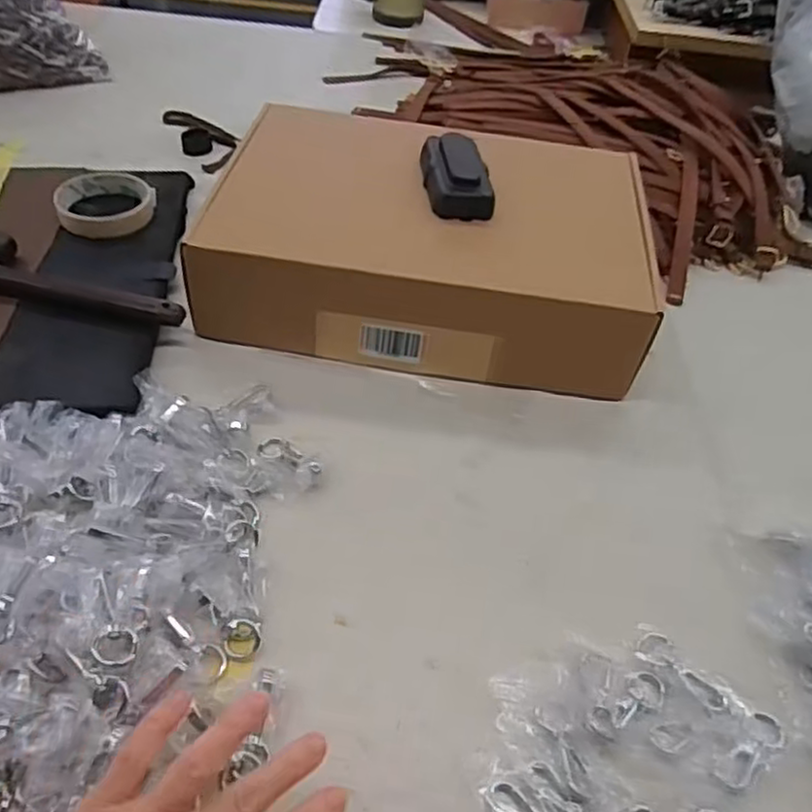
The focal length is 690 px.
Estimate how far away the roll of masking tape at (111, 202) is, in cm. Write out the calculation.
Opposite edges: (53, 204), (156, 204)
Actual size ~ 9.8 cm
Size in pixels = 156 - 53 = 103 px
Depth = focal length * actual size / size in pixels = 690 * 9.8 / 103 = 65.7 cm
